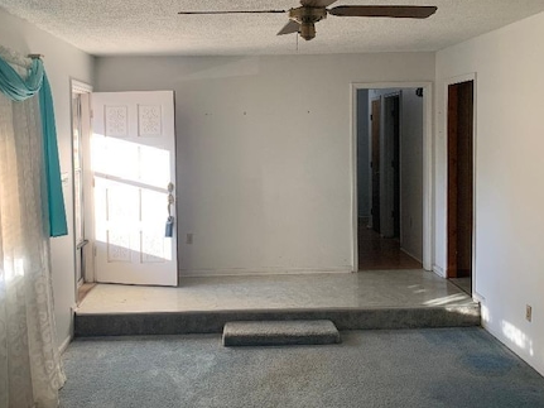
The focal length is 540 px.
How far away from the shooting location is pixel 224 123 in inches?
217

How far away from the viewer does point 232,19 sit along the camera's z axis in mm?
3618

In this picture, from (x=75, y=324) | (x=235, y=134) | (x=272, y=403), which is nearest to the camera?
(x=272, y=403)

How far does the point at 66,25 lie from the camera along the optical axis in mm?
3715

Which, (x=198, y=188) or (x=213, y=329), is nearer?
(x=213, y=329)

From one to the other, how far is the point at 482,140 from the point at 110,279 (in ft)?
12.0

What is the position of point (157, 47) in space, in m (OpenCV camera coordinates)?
(-1.04, -1.41, 4.76)

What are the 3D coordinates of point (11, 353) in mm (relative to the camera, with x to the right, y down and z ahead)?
(-1463, 835, 3047)

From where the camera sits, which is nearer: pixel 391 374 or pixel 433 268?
pixel 391 374

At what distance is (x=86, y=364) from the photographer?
3977 mm

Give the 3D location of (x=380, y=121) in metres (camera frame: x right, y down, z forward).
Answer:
(1.52, -1.16, 7.62)

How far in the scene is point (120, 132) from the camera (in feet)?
16.9

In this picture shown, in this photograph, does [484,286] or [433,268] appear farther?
[433,268]

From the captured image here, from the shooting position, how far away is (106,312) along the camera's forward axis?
452 centimetres

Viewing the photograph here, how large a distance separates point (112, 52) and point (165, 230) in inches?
69.9

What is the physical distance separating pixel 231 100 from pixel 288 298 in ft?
6.80

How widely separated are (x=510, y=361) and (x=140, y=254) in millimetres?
3276

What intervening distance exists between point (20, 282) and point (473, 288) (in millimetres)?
3664

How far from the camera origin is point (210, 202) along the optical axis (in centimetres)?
559

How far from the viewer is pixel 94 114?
16.8 feet

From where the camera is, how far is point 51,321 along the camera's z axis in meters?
3.48

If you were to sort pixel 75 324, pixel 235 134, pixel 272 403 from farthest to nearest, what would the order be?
1. pixel 235 134
2. pixel 75 324
3. pixel 272 403

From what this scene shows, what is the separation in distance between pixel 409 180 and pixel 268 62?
89.2 inches
